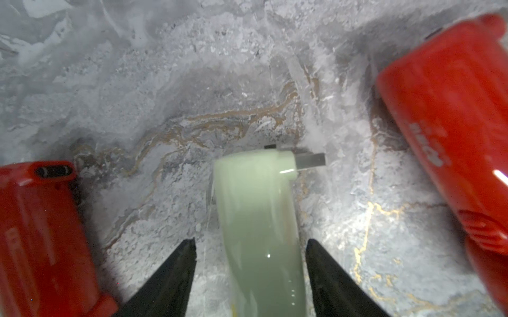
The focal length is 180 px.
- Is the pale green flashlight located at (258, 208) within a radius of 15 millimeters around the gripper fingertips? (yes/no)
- no
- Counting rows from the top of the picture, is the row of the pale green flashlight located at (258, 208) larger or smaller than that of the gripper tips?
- smaller
